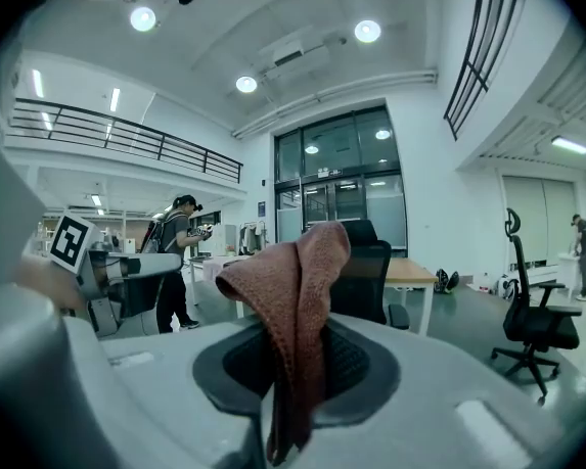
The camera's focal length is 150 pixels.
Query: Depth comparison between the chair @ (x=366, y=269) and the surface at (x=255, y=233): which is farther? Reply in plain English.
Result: The surface at (x=255, y=233) lies farther out.
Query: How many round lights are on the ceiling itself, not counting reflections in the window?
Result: There are three round lights on the ceiling.
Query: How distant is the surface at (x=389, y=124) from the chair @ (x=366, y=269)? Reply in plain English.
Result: The distance is about 4.09 m.
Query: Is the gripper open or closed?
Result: Closed on the cloth
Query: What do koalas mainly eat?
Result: Koalas mainly eat eucalyptus leaves.
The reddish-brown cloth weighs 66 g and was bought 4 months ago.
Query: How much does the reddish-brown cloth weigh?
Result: 66 g
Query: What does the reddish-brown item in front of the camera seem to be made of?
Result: It seems to be made of soft, textured fabric.
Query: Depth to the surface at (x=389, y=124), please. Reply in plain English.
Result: Its depth is about 2.97 m.
